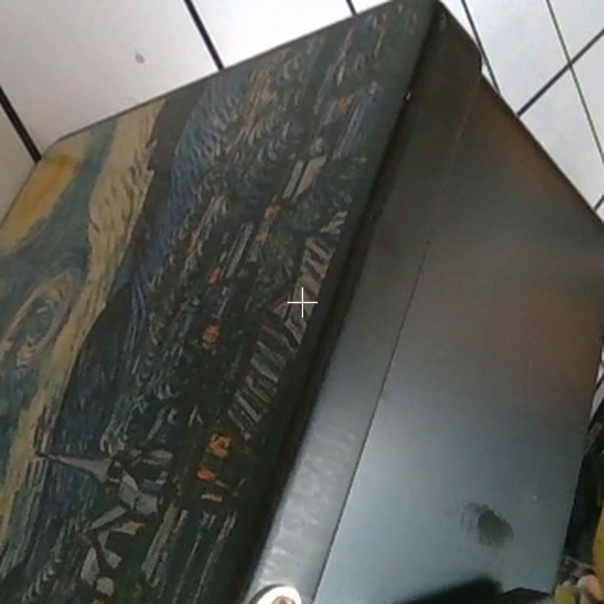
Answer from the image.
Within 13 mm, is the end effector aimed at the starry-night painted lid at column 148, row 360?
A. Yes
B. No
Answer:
B
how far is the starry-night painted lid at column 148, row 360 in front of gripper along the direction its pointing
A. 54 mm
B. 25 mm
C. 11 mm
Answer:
A
